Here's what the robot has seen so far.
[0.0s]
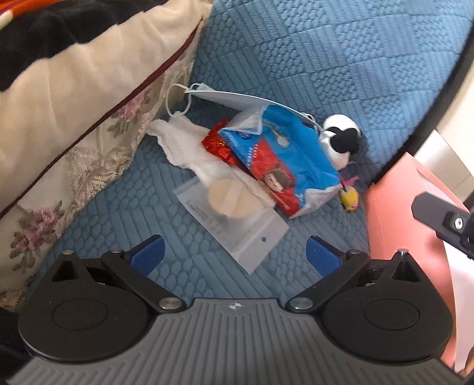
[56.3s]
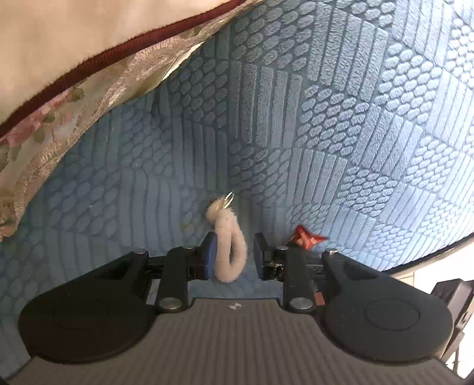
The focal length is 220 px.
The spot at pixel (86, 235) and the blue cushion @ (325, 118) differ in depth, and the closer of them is the spot at pixel (86, 235).
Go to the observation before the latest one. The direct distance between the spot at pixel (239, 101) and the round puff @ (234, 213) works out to 5.5 in.
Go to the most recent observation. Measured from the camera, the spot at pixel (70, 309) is 1.8 in away.
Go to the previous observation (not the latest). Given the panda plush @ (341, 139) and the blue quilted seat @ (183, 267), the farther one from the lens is the panda plush.
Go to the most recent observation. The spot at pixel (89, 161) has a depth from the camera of 5.2 in.
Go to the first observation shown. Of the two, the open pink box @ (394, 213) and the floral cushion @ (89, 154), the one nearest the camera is the floral cushion.
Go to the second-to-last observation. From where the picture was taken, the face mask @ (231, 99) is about 10.5 in away.
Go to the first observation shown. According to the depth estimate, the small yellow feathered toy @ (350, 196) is 12.1 in from the camera.
